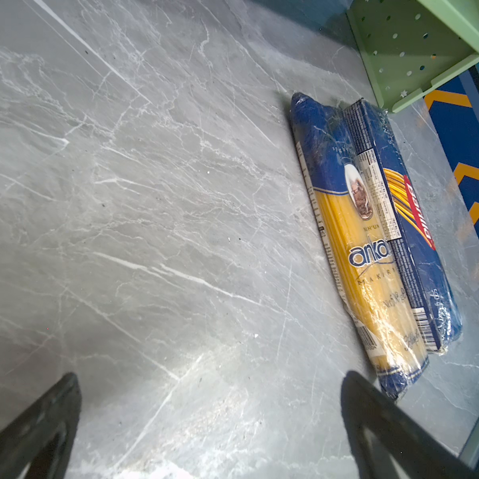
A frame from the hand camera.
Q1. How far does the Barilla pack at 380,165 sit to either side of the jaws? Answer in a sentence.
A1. Centering the tool tip on the Barilla pack at 380,165 calls for a sideways translation of 194 mm to the right.

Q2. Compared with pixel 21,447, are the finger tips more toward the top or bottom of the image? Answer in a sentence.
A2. The finger tips are closer to the top edge than pixel 21,447.

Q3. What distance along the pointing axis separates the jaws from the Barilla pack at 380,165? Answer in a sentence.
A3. The forward distance from the fingertips along the gripper's axis to the Barilla pack at 380,165 is 242 mm.

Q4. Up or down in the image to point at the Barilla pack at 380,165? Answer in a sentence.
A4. To point right at the Barilla pack at 380,165, the image-frame shift for the gripper is up.

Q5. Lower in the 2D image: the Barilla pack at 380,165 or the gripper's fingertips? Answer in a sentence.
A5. In the 2D image, the gripper's fingertips appear lower than the Barilla pack at 380,165.

